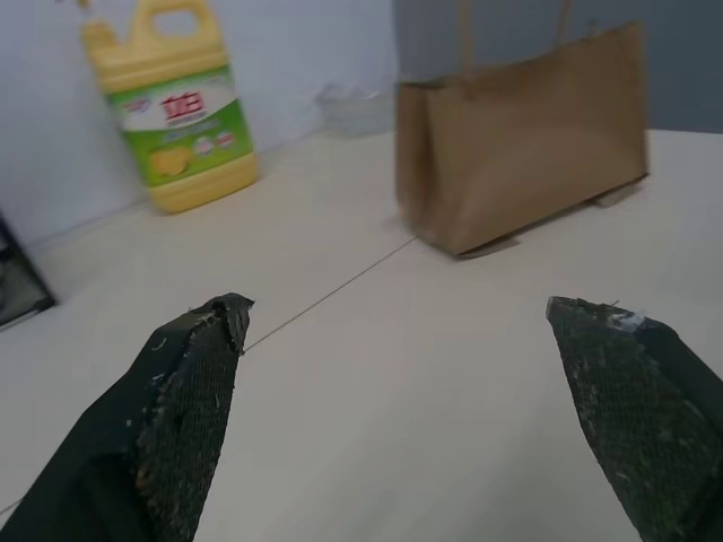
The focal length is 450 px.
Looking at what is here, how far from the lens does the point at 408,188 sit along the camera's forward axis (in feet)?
1.192

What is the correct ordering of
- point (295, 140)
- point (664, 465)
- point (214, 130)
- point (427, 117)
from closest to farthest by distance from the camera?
point (664, 465)
point (427, 117)
point (214, 130)
point (295, 140)

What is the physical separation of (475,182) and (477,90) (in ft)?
0.223

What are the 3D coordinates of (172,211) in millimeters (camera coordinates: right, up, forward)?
(-233, 77, 552)

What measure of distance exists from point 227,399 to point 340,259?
0.300 m

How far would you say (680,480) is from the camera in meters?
0.062

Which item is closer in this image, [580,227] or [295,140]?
[580,227]

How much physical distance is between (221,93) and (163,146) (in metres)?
0.095

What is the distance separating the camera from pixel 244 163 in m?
0.573

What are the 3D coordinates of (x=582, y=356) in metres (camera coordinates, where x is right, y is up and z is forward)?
(0.044, -0.016, 0.088)

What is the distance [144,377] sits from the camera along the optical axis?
6.6 cm

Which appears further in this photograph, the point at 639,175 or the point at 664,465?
the point at 639,175

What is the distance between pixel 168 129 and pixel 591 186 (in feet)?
1.446

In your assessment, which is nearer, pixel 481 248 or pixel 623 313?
pixel 623 313

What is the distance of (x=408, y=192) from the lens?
0.367m

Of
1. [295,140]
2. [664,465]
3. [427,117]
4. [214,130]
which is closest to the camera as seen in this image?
[664,465]

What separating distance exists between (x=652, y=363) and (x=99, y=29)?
56.9 cm

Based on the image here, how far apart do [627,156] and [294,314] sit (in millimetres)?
305

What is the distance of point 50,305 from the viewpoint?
1.322 ft

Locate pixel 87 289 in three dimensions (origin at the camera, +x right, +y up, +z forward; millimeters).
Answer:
(-259, -15, 421)

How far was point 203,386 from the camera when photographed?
77 millimetres

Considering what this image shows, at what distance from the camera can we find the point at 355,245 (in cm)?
40.5

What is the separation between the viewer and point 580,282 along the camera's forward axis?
306mm
